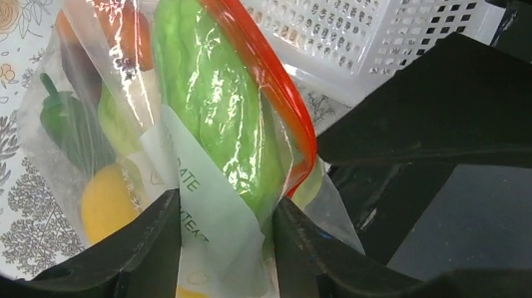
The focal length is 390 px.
### How far does the camera sit from the food @ [209, 86]?
The food @ [209, 86] lies at roughly 13.6 centimeters from the camera.

### What does the food @ [209, 86] measure across?
The breadth of the food @ [209, 86] is about 2.9 centimeters.

### Need the food @ [209, 86]'s length.
Physically, the food @ [209, 86] is about 7.9 centimeters in length.

